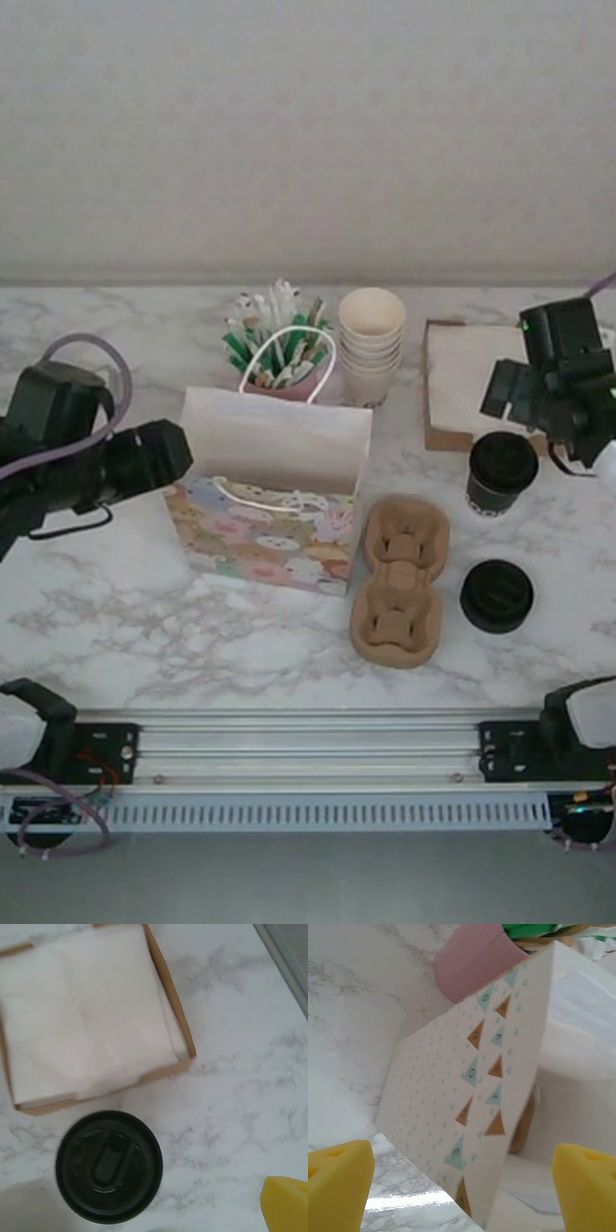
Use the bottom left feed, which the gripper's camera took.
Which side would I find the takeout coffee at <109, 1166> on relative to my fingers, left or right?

left

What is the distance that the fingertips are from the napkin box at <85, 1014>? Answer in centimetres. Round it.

27

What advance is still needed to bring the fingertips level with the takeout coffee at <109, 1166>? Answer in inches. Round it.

4

